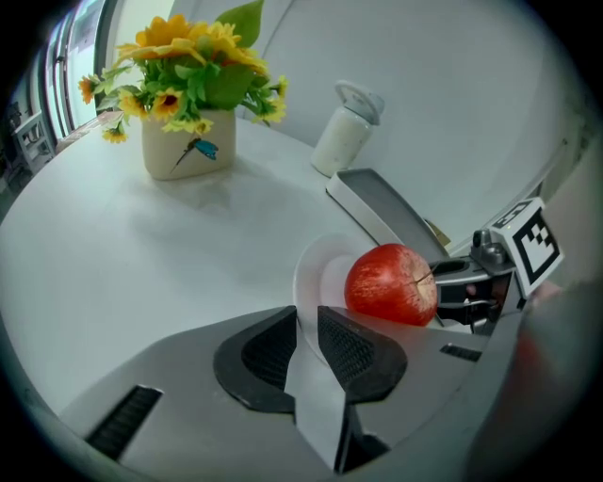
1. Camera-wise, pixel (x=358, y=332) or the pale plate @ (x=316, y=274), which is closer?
Weighing pixel (x=358, y=332) against the pale plate @ (x=316, y=274) for camera distance, the nearer is pixel (x=358, y=332).
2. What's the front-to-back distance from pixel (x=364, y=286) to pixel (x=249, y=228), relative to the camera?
Pixel (x=249, y=228) sits deeper in the scene than pixel (x=364, y=286), by 2.4 cm.
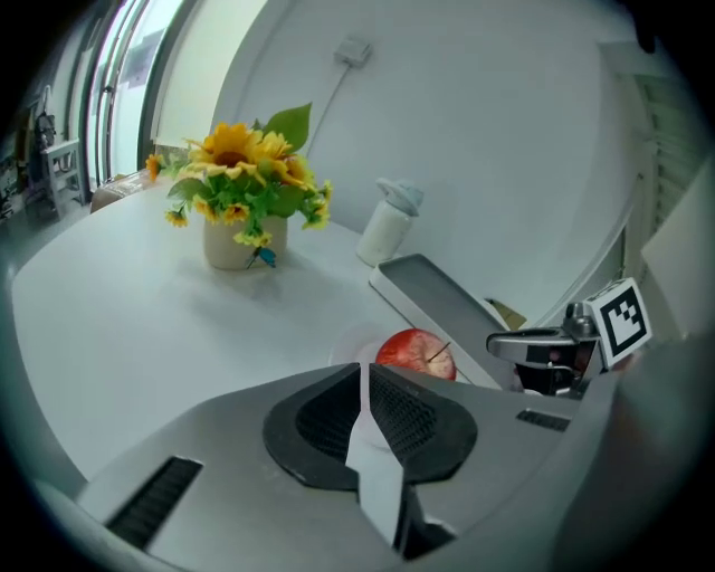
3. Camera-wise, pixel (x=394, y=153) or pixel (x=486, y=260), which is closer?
Weighing pixel (x=394, y=153) against pixel (x=486, y=260) for camera distance, the nearer is pixel (x=394, y=153).
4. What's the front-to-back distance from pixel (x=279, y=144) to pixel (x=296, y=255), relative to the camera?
Pixel (x=296, y=255) sits deeper in the scene than pixel (x=279, y=144), by 13.7 cm.
